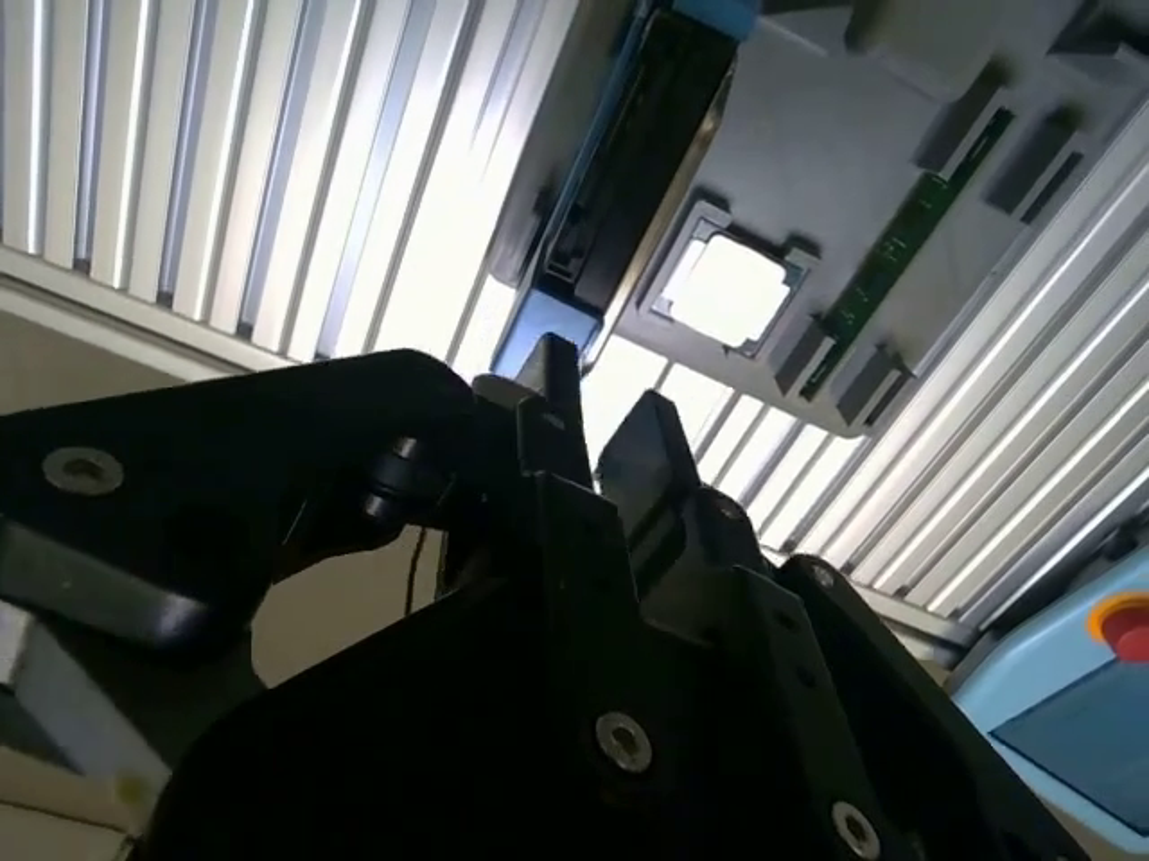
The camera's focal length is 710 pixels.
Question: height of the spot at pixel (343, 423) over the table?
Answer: The spot at pixel (343, 423) is 24.2 cm above the table.

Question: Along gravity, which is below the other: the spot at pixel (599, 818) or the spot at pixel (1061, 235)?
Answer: The one that's lower is the spot at pixel (1061, 235).

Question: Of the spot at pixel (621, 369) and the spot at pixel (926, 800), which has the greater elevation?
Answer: The one that's higher is the spot at pixel (926, 800).

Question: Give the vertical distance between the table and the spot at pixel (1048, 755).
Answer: The spot at pixel (1048, 755) is 3.5 cm above the table.

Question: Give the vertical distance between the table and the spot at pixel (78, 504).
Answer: Measured up from the table, the spot at pixel (78, 504) is at 27.0 cm.

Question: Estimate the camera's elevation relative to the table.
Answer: The camera is 32.0 cm above the table.

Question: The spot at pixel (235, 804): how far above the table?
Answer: Relative to the table, the height of the spot at pixel (235, 804) is 29.1 cm.

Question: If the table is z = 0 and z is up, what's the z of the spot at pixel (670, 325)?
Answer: Relative to the table, the height of the spot at pixel (670, 325) is 1.6 cm.

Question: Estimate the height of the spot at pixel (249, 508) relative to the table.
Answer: The spot at pixel (249, 508) is 26.3 cm above the table.

